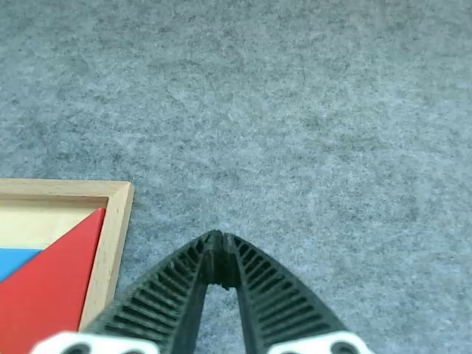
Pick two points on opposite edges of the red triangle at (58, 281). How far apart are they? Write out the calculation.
True size ≈ 3.6 cm
Endpoints: (14, 272), (86, 288)
Apparent size = √((86 − 14)² + (288 − 272)²) = 74 px
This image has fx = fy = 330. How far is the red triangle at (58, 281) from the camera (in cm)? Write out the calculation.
Depth = focal length × true size / apparent size = 330 × 3.6 / 74 = 16.1 cm
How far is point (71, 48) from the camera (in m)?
0.229
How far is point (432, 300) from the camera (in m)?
0.155
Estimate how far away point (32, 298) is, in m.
0.150
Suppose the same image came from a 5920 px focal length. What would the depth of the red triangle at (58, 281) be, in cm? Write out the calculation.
Depth = focal length × true size / apparent size = 5920 × 3.6 / 74 = 288.0 cm
